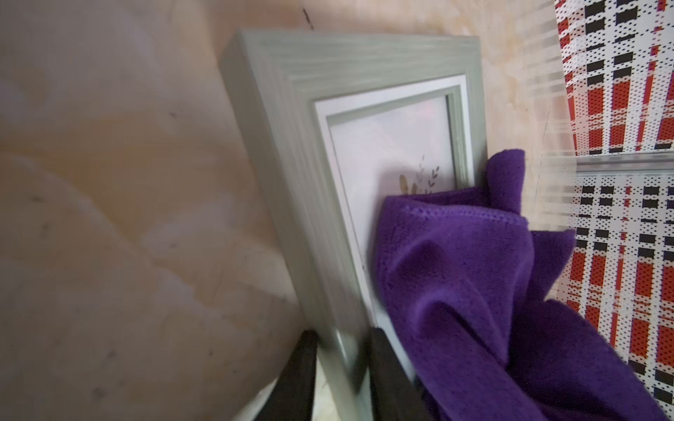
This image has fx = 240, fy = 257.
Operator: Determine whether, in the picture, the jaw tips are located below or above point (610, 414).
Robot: The jaw tips appear above point (610, 414) in the picture.
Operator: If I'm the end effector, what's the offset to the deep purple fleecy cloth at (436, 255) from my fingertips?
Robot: That's 43 mm to the right, 24 mm up and 22 mm forward.
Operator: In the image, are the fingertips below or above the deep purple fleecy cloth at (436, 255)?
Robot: In the image, the fingertips are below the deep purple fleecy cloth at (436, 255).
